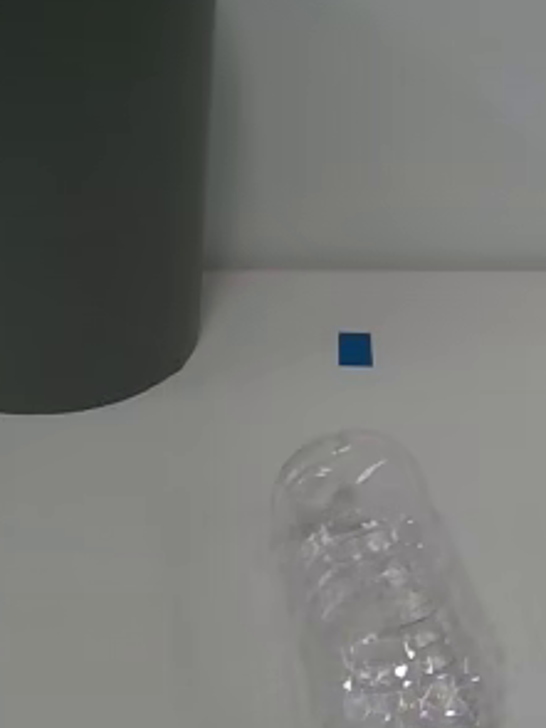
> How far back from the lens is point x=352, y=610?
About 37.8 cm
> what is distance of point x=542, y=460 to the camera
About 46.6 cm
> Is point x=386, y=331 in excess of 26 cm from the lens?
Yes
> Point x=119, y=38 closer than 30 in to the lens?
Yes
